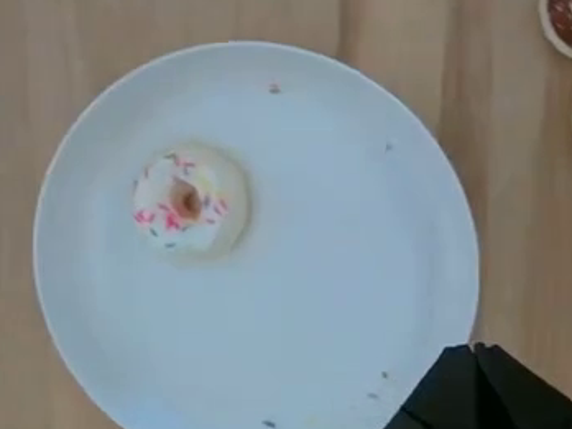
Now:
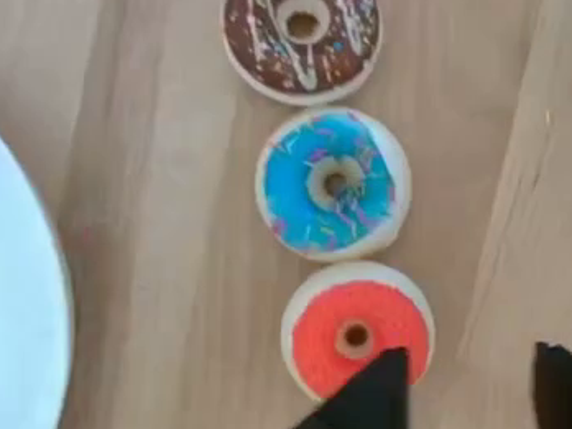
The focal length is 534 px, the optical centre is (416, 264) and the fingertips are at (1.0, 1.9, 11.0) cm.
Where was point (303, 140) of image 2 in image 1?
out of view
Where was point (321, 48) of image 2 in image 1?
out of view
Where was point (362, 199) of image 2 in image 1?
out of view
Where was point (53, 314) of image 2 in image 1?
[464, 237]
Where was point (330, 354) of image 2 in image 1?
out of view
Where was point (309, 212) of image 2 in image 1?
out of view
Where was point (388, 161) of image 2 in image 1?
out of view
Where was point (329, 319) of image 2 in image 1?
out of view
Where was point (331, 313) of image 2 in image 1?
out of view
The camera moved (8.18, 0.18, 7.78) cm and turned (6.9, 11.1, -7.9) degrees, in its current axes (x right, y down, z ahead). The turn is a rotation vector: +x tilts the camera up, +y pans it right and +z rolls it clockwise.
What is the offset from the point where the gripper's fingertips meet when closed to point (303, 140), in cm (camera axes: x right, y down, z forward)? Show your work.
Match in image 1: out of view, so can't triangulate
Depth by eye ≈ 16.5 cm
Right of the camera = (x - centre x) · depth / focal length = (303 - 416) · 16.5 / 534 = -3.5 cm
Down from the camera = (y - centre y) · depth / focal length = (140 - 264) · 16.5 / 534 = -3.8 cm
Offset = (right, down, depth) - fingertips = (-3.5, -3.8, 16.5) - (1.0, 1.9, 11.0) = (-4.5, -5.7, 5.5) cm
Is that point where the fingertips would close? no
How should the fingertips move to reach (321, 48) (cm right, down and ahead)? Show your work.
Match in image 1: out of view, so can't triangulate
Depth by eye ≈ 16.5 cm
Right of the camera = (x - centre x) · depth / focal length = (321 - 416) · 16.5 / 534 = -2.9 cm
Down from the camera = (y - centre y) · depth / focal length = (48 - 264) · 16.5 / 534 = -6.7 cm
Offset = (right, down, depth) - fingertips = (-2.9, -6.7, 16.5) - (1.0, 1.9, 11.0) = (-3.9, -8.6, 5.5) cm
Is that point where the fingertips would close? no
